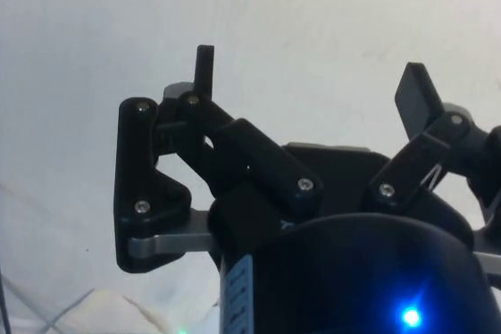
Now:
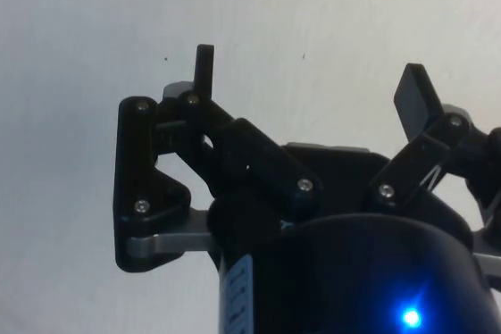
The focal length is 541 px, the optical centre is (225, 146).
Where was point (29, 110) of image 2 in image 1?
[45, 20]
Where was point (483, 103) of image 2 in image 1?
[462, 7]
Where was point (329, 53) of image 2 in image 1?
out of view
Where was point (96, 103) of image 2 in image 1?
[106, 12]
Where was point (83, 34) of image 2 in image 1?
out of view
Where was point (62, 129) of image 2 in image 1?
[76, 37]
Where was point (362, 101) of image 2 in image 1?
[349, 7]
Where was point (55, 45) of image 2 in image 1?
out of view
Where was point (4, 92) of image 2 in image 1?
[23, 3]
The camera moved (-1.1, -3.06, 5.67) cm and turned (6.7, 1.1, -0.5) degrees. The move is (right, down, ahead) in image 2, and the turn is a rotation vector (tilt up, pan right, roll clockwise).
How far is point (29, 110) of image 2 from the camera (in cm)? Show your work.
Match in image 1: (45, 20)
Lens distortion: small
With the camera's turn undone = (45, 20) rotated by (-6.7, -1.1, 0.5) degrees = (38, 83)
Parallax in y = 83 - 110 = -27 px
Pixels from centre = 83 - 146 = -63 px
Depth = (focal length * move down - pixels from centre * move ahead) / parallax = (541 * (-3.06) - (-63) * 5.67) / (-27) = (-1655.46 - (-357.21)) / (-27) = -1298.25 / (-27) = 48.1 cm
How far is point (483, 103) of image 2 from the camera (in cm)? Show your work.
Match in image 1: (462, 7)
Lens distortion: small
With the camera's turn undone = (462, 7) rotated by (-6.7, -1.1, 0.5) degrees = (445, 76)
Parallax in x = 445 - 483 = -38 px
Pixels from centre = 445 - 225 = 220 px
Depth = (focal length * move right - pixels from centre * move ahead) / parallax = (541 * (-1.1) - 220 * 5.67) / (-38) = (-595.1 - 1247.4) / (-38) = -1842.5 / (-38) = 48.5 cm
